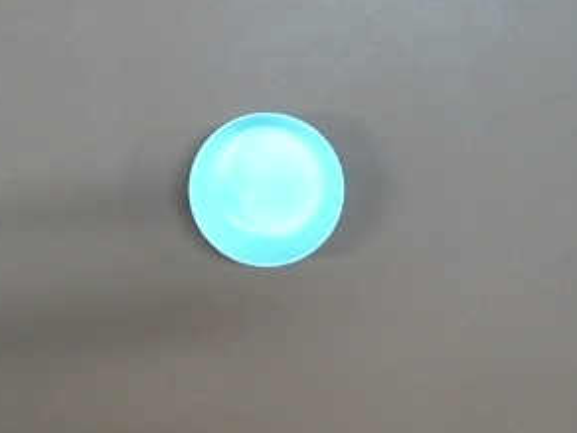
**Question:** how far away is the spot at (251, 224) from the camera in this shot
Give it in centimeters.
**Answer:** 63.0 centimeters

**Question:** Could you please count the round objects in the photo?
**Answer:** Just one.

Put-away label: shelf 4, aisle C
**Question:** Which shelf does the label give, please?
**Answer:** The label gives shelf 4.

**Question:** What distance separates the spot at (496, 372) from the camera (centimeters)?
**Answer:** 66.3 centimeters

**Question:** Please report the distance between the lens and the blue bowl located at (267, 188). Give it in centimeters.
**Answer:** 62.6 centimeters

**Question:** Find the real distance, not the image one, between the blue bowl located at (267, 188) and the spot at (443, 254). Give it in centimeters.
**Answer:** 15.6 centimeters

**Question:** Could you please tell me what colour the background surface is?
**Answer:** The surface is a brownish grey.

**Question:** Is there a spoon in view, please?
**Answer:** No, there isn't.

